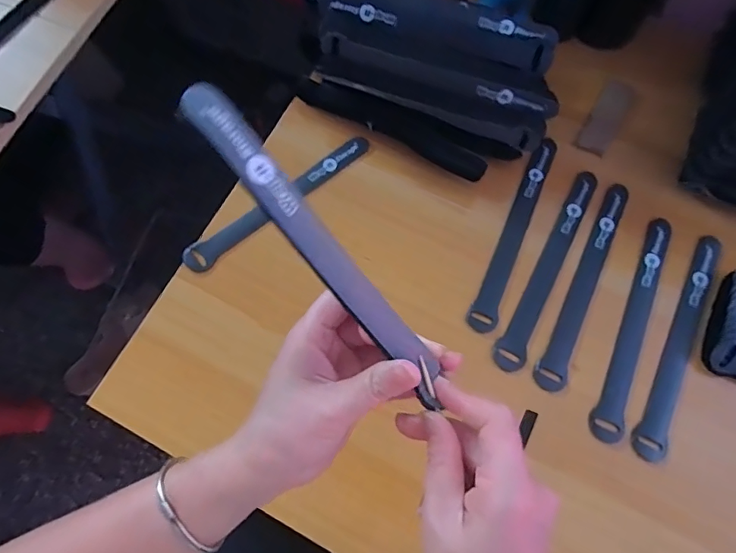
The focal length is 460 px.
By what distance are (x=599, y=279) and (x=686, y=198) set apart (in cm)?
12.7

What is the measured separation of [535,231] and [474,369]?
0.460 ft

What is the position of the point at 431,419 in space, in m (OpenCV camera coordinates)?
(0.034, 0.076, 0.246)

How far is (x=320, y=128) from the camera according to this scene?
1.583 ft

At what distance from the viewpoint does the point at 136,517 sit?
26.0cm

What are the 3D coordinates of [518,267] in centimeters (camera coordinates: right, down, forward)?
(13.2, -0.8, 40.8)

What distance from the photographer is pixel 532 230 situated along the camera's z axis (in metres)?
0.420

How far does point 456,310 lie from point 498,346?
45mm

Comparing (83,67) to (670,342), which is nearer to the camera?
(670,342)

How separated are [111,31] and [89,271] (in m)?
0.494

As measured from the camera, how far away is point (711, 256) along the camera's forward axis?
0.416m

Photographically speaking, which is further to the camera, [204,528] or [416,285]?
[416,285]

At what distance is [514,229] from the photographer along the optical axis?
42.1 cm

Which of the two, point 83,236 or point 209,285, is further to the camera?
point 83,236

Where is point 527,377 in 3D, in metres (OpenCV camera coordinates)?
(0.129, 0.082, 0.375)

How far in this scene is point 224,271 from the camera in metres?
0.415

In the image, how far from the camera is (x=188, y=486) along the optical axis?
0.835 feet

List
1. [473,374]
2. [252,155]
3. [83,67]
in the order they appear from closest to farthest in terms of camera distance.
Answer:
1. [252,155]
2. [473,374]
3. [83,67]

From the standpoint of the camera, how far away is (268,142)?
46.2 centimetres

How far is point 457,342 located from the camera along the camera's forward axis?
38.4 centimetres

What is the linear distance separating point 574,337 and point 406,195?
19.1 cm

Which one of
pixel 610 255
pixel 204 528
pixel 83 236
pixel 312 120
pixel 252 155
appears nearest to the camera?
pixel 252 155

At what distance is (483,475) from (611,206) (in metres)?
0.312
